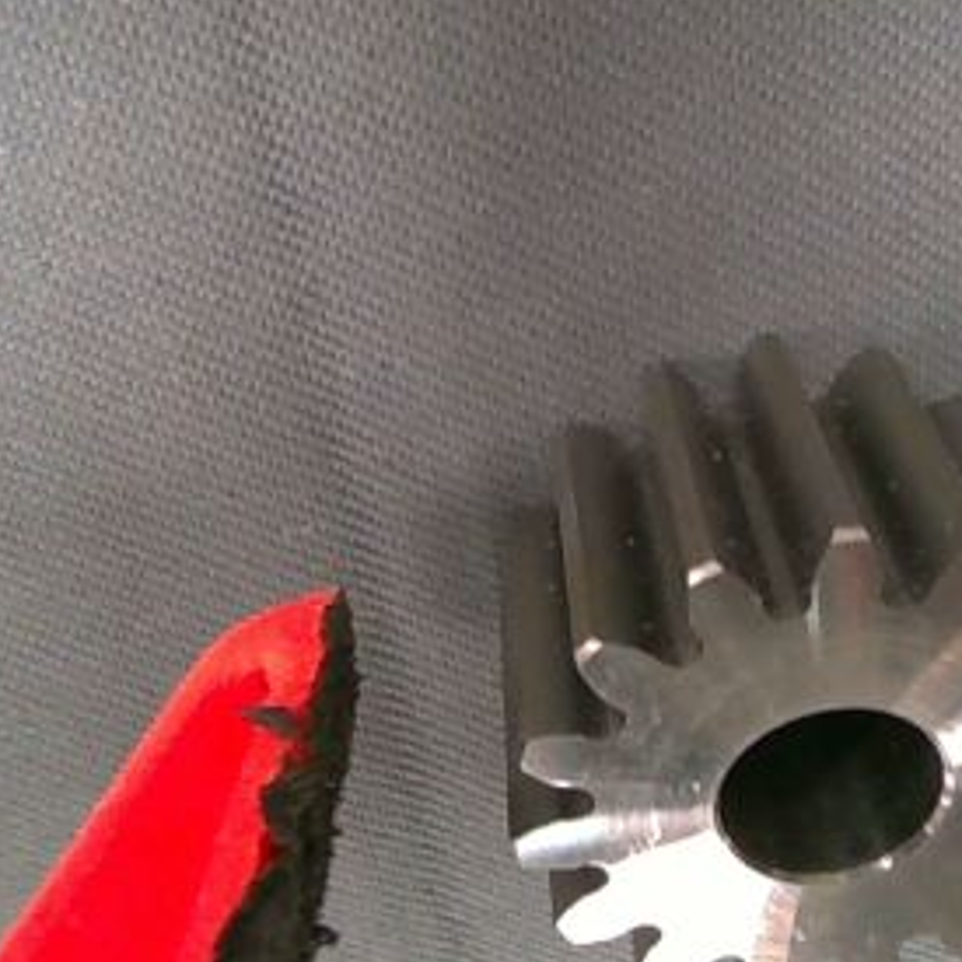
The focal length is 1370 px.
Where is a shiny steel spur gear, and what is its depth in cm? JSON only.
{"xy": [813, 673], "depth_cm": 8.0}
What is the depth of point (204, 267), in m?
0.093
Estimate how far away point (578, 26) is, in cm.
8.8
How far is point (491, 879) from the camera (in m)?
0.125
